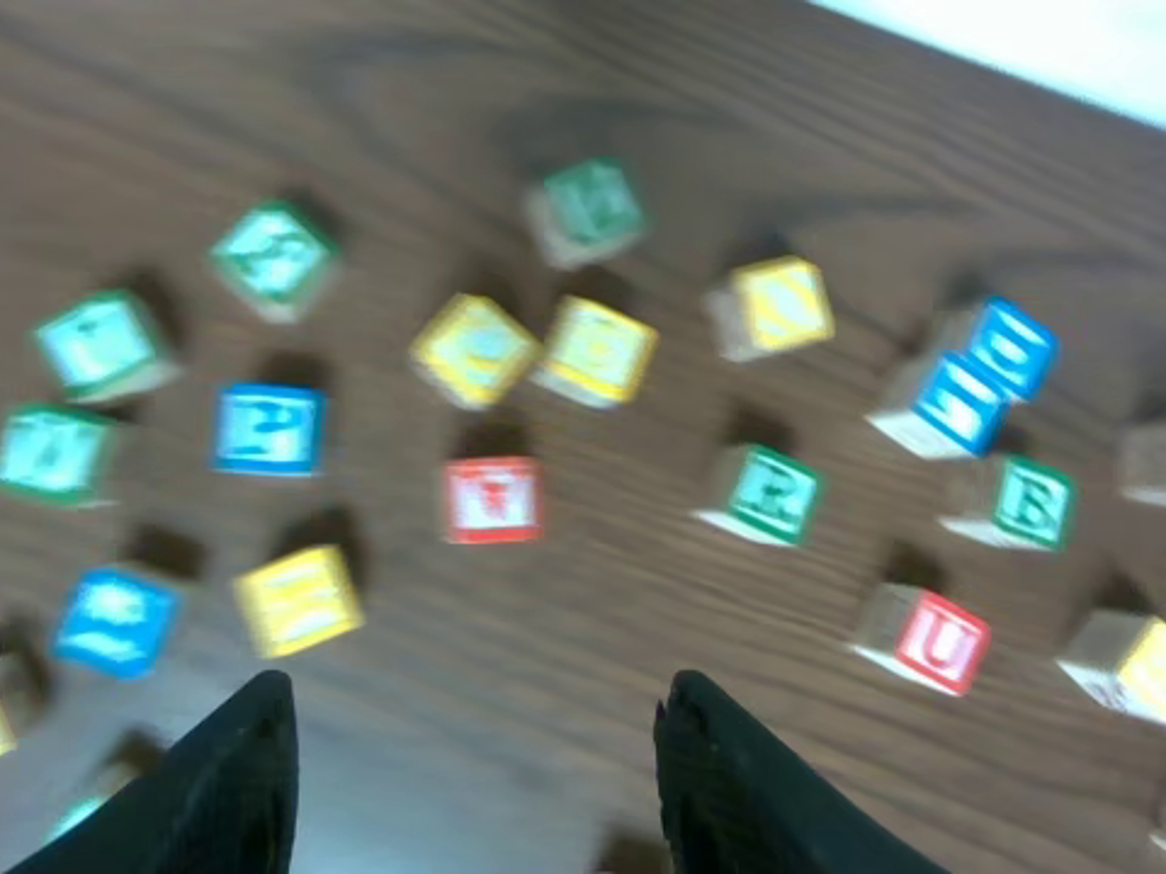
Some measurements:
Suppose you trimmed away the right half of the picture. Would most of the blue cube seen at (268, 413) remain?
Yes.
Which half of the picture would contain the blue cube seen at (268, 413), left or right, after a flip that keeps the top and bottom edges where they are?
Right.
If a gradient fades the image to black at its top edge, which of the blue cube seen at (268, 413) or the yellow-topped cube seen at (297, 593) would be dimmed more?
The blue cube.
